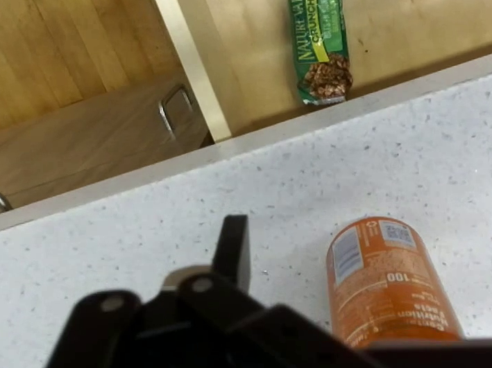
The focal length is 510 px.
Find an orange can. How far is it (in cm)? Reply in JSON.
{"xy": [388, 303], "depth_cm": 21.1}
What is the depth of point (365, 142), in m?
0.260
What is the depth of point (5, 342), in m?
0.308
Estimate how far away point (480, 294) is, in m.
0.306
